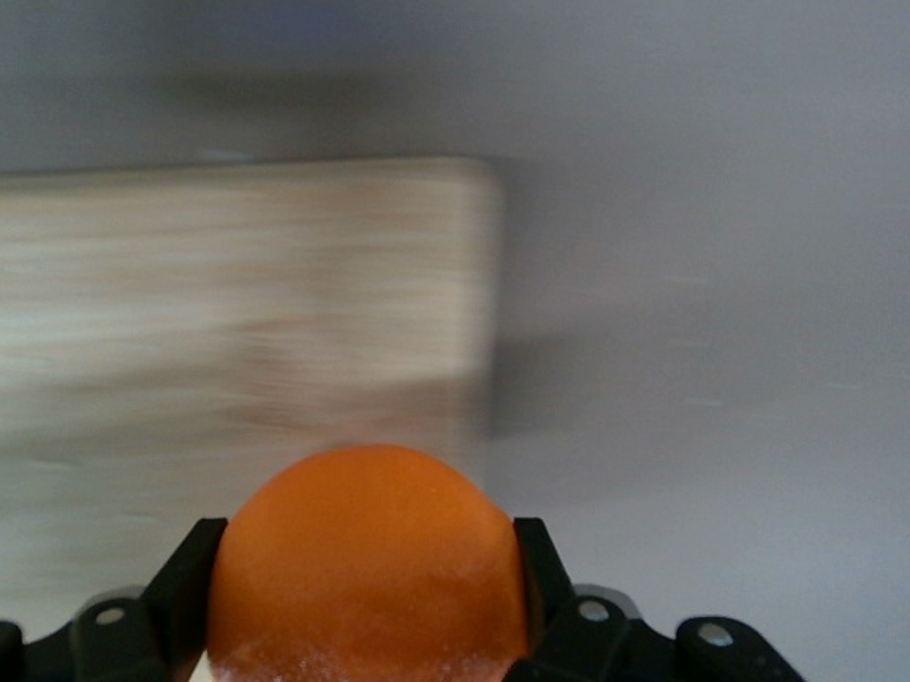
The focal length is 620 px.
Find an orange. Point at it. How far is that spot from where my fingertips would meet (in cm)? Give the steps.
Where the fingertips would meet: pixel (370, 541), depth ≈ 16.4 cm
Orange: pixel (366, 567), depth ≈ 11.8 cm
Ahead = object depth − fingertip depth = 11.8 − 16.4 = -4.6 cm
Right of the fingertips ≈ 0.2 cm
Down from the fingertips ≈ -1.2 cm
Total distance = √(ahead² + right² + down²) = √((-4.6)² + 0.2² + (-1.2)²) = 4.8 cm
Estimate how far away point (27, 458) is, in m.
0.161
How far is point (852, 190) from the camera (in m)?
0.179
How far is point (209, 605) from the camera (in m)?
0.128
